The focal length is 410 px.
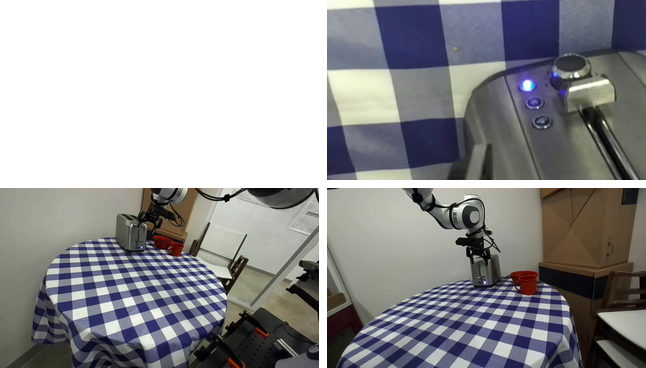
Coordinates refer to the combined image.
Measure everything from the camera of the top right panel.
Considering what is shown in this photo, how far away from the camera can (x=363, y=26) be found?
0.283 metres

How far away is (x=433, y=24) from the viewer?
0.287 m

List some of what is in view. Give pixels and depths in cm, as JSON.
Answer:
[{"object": "blue-lit button", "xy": [527, 86], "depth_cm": 26.3}, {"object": "lever", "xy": [590, 93], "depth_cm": 23.3}, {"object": "round knob", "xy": [571, 64], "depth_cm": 25.8}]

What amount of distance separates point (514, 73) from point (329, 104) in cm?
13.4

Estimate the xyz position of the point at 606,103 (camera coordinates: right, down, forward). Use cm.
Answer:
(6.8, 0.8, 23.0)

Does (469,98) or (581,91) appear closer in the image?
(581,91)

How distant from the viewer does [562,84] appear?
24.9 cm

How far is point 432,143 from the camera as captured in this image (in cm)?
33.1

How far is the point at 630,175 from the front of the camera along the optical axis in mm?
184

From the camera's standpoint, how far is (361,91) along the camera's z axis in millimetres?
304

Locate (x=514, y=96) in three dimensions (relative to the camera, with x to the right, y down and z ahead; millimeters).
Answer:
(17, 4, 255)

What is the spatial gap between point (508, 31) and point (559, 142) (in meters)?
0.110

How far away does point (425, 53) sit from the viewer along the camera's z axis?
0.296 m

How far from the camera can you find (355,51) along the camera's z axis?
0.290m

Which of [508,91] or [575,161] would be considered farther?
[508,91]

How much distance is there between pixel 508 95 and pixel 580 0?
89 mm

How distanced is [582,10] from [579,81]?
7.4 centimetres

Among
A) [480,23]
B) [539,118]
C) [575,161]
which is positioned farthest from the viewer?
[480,23]
